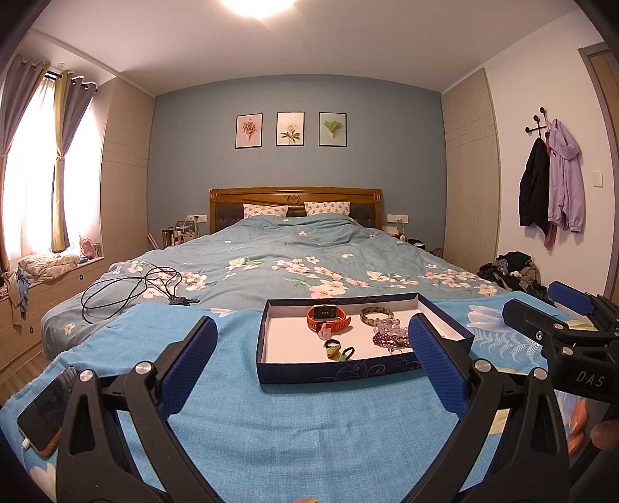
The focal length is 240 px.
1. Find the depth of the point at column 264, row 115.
~2.26 m
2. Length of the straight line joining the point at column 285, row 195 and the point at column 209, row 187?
~0.87 m
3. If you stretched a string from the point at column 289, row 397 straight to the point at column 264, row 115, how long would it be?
~2.64 m
